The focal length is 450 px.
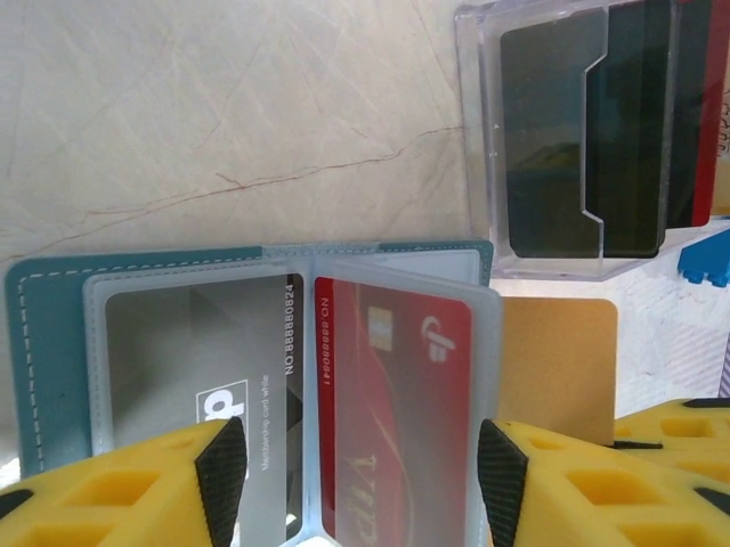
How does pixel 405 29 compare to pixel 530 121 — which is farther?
pixel 530 121

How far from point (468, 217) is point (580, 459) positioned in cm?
12.7

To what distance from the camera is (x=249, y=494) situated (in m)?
0.128

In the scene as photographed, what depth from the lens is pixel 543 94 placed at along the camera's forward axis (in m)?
0.165

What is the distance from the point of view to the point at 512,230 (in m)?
0.194

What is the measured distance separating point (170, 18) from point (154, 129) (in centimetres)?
2.7

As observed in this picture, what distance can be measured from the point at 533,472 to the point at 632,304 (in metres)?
0.294

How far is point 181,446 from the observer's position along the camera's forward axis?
7.7cm

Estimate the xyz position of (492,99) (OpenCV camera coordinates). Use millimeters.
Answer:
(55, -72, 182)

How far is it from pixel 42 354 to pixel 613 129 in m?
0.183

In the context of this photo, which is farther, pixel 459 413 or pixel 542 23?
pixel 542 23

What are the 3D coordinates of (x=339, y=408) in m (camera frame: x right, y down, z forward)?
(-0.006, 0.040, 0.133)

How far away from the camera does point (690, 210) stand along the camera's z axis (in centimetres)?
18.0

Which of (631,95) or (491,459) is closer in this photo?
(491,459)

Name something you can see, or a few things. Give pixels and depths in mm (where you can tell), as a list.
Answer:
- tan card (560, 354)
- holder (34, 343): 94 mm
- clear box (484, 171)

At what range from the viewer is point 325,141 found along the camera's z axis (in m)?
0.138

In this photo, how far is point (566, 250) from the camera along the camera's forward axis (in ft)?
0.585

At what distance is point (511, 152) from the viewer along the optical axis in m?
0.182
